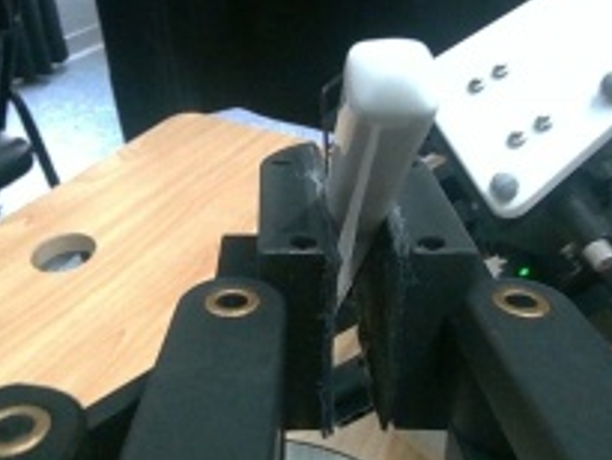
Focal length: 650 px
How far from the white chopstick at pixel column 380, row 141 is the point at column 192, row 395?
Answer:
Approximately 0.033 m.
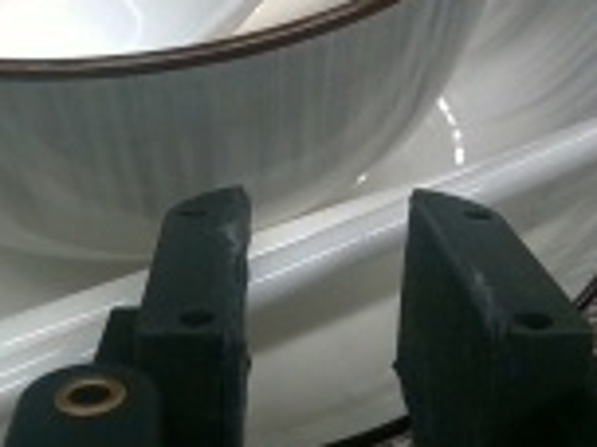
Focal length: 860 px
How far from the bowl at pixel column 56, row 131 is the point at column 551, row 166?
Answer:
Approximately 0.070 m.
